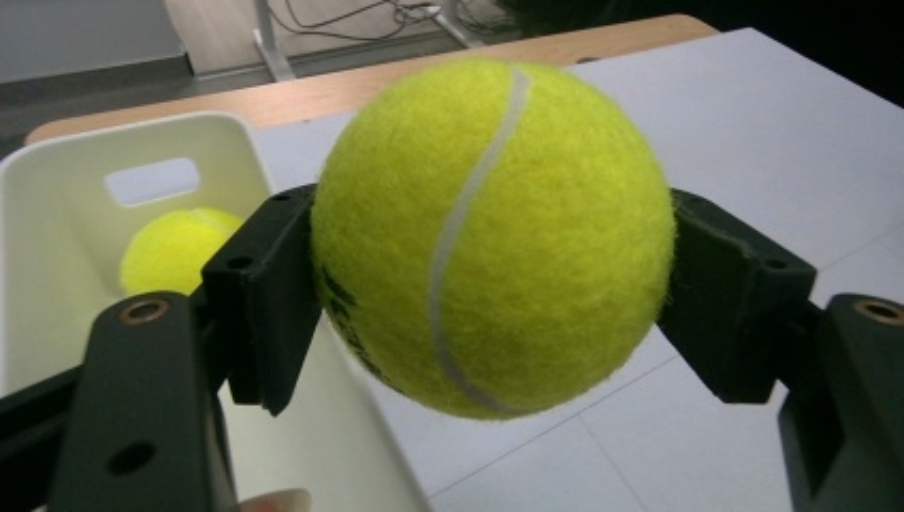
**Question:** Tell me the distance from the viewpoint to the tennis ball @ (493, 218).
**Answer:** 5.6cm

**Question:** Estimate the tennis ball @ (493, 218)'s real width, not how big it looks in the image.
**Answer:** 5.4cm

